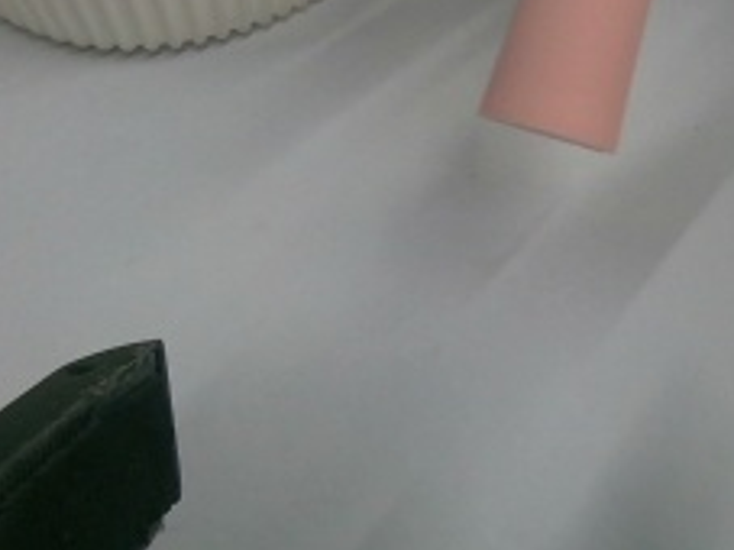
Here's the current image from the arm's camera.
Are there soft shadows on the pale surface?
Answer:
Yes, soft shadows fall across it.
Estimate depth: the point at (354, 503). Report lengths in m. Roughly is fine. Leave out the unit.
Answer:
0.14
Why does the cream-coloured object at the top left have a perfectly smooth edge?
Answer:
Its edge isn't smooth; it is ridged.
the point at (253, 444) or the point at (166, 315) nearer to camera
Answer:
point at (253, 444)
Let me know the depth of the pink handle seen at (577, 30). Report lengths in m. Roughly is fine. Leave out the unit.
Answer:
0.15
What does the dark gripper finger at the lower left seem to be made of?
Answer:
It seems to be made of dark plastic or rubber.
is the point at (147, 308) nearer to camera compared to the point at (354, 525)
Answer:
no
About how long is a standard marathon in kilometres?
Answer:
About 42 kilometres
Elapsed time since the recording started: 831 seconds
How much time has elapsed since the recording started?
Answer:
831 seconds
